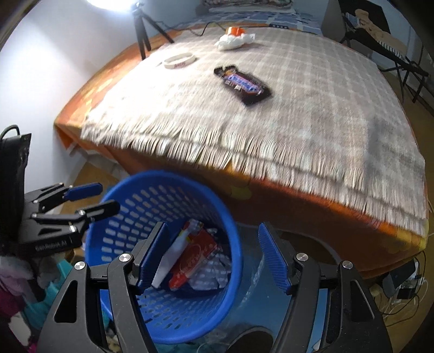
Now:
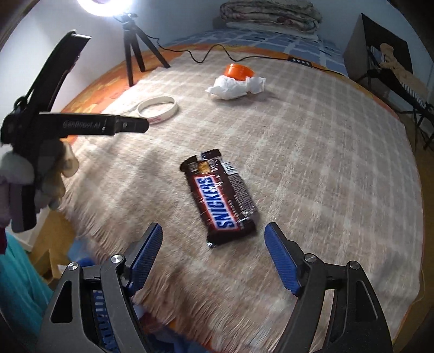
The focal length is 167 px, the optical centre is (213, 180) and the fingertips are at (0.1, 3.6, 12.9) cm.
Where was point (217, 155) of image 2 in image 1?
[235, 67]
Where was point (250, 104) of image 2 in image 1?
[247, 49]
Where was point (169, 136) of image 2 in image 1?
[196, 68]
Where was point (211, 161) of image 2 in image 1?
[232, 69]
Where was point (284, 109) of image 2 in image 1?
[271, 50]
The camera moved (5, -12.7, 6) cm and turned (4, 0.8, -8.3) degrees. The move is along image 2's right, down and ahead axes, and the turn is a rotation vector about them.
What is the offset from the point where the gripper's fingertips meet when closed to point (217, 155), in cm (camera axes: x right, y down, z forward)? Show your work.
Match in image 1: (235, 67)
Lens distortion: too large to triangulate
Estimated depth ≈ 16.6 cm
Right of the camera = (x − centre x) × depth / focal length = (217 − 213) × 16.6 / 167 = 0.4 cm
Down from the camera = (y − centre y) × depth / focal length = (155 − 180) × 16.6 / 167 = -2.5 cm
Offset = (right, down, depth) − fingertips = (0.4, -2.5, 16.6) − (0.1, 3.6, 12.9) = (0.3, -6.1, 3.7) cm
Would the fingertips close on that exact spot? no
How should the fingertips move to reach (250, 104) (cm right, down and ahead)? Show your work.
Match in image 1: (247, 49)
Lens distortion: too large to triangulate
Estimated depth ≈ 22.3 cm
Right of the camera ≈ 5.4 cm
Down from the camera ≈ -11.2 cm
Offset = (right, down, depth) − fingertips = (5.4, -11.2, 22.3) − (0.1, 3.6, 12.9) = (5.3, -14.8, 9.4) cm
Would the fingertips close on that exact spot? no
